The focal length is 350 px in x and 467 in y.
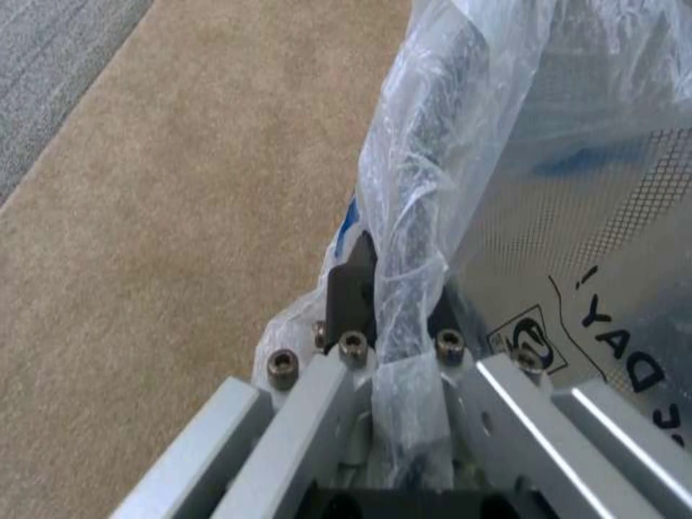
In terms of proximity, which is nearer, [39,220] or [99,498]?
[99,498]

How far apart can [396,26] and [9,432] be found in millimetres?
655

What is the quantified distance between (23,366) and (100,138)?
0.755 feet

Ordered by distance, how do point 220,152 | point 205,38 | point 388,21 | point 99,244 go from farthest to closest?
1. point 388,21
2. point 205,38
3. point 220,152
4. point 99,244

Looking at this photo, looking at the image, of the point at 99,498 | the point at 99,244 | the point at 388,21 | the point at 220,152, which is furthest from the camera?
the point at 388,21

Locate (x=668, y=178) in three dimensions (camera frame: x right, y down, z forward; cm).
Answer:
(14.0, -2.7, 15.4)

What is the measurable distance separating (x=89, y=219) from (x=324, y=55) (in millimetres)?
376

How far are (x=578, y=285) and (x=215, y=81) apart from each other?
0.507m

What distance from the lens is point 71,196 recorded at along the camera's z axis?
0.419 m

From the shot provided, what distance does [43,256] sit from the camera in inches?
15.21

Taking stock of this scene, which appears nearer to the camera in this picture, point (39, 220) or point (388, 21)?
point (39, 220)

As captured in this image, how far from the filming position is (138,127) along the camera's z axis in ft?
1.543

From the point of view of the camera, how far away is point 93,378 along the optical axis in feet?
1.128

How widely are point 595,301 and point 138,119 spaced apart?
0.534 metres

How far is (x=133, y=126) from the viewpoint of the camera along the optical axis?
469mm

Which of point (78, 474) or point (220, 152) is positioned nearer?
point (78, 474)

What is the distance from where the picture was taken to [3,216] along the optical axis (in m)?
0.399

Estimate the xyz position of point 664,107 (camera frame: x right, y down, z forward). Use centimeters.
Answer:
(12.9, -4.7, 14.4)

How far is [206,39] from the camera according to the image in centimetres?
55.4

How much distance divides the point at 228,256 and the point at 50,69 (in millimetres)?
362

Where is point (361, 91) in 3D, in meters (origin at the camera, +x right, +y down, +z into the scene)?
(0.020, -0.196, 0.543)

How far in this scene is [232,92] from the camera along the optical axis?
0.514 m

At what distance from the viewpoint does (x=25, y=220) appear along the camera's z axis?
0.400m
